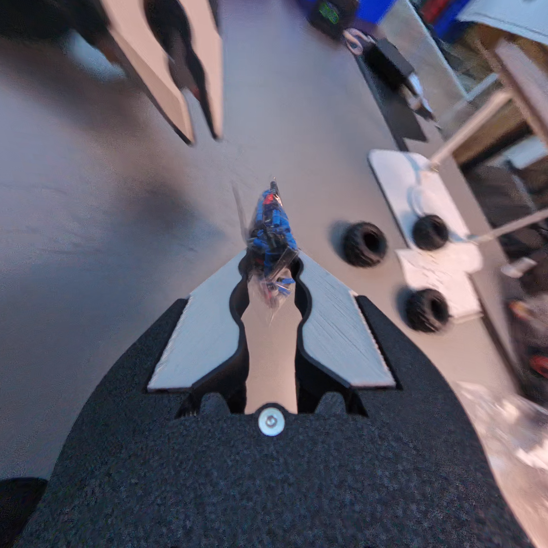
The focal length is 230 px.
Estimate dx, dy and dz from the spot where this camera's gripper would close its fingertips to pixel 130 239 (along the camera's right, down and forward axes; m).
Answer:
(-0.112, -0.012, 0.027)

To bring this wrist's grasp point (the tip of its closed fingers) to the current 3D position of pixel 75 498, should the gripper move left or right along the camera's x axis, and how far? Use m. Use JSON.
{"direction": "left", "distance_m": 0.038}

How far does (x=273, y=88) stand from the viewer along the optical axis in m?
0.318

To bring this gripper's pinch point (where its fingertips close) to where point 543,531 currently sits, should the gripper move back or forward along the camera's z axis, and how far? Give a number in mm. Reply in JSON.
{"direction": "forward", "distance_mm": 101}

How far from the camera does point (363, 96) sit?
1.363 ft

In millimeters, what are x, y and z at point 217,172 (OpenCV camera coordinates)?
(-58, -104, 234)

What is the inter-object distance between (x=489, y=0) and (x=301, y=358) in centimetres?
40.6

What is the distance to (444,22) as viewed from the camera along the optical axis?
10.946ft

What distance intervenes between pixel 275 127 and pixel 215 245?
191 millimetres

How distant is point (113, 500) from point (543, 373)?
486 mm

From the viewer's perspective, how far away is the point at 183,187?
21.3cm

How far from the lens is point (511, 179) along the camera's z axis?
2.706m

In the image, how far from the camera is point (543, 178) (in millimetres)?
2856

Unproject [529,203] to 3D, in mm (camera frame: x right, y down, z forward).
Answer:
(2983, -830, 2689)

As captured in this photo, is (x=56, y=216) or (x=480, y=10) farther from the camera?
(x=480, y=10)

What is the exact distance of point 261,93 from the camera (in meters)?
0.305

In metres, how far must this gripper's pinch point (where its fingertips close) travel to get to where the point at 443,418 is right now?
0.116

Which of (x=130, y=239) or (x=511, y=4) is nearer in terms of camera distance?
(x=130, y=239)

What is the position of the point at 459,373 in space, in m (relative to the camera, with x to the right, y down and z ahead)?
(0.228, 0.122, 0.282)

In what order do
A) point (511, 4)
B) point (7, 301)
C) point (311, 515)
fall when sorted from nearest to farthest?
1. point (311, 515)
2. point (7, 301)
3. point (511, 4)

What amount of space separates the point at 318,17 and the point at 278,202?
1.670ft

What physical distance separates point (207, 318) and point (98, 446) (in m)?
0.042

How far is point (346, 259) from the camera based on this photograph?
0.873ft

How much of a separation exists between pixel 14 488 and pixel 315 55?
1.946ft

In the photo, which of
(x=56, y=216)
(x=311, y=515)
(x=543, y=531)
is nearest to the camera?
(x=311, y=515)

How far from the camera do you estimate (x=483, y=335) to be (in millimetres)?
324

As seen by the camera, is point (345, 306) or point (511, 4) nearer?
point (345, 306)
